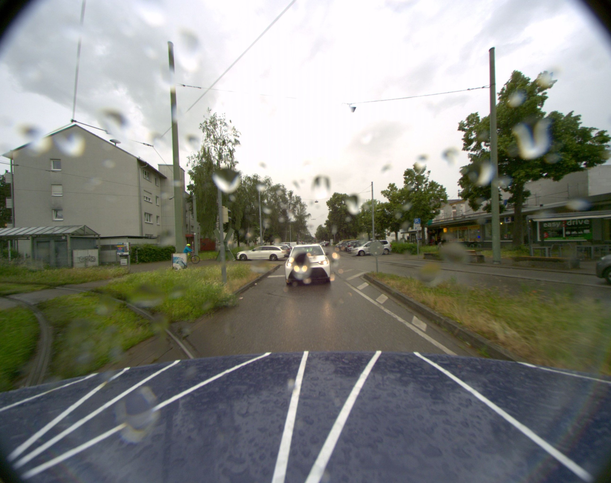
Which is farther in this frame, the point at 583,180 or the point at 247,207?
the point at 247,207

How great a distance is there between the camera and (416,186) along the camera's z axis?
28.2 metres

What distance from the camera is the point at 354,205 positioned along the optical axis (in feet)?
167

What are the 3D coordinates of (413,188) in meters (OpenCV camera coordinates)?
(14.30, -7.46, 28.79)

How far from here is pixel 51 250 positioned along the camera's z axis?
15681mm

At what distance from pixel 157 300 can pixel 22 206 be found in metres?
29.8

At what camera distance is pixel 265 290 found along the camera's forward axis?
8.06 m

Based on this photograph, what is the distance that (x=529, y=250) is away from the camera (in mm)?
15342

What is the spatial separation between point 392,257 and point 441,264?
6017 millimetres

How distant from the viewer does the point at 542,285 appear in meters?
7.53

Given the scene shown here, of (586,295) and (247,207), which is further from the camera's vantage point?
(247,207)

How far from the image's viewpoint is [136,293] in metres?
7.17

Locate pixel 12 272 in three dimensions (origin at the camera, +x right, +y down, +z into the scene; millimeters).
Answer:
(-16160, 1576, 11779)

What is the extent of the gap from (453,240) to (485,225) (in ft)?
19.9

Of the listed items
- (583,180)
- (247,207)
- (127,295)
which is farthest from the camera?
(247,207)

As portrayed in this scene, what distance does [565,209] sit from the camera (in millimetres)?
16963

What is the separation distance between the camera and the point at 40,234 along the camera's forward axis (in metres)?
15.7

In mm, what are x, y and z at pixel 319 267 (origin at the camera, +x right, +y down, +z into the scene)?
(481, 886, 8149)

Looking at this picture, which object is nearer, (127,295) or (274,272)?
(127,295)

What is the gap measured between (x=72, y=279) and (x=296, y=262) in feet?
36.6

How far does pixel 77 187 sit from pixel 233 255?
744 inches

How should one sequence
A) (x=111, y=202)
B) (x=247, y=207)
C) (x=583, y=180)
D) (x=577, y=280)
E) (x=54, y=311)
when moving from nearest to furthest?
1. (x=54, y=311)
2. (x=577, y=280)
3. (x=583, y=180)
4. (x=111, y=202)
5. (x=247, y=207)

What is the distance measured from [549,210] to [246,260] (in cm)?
2645
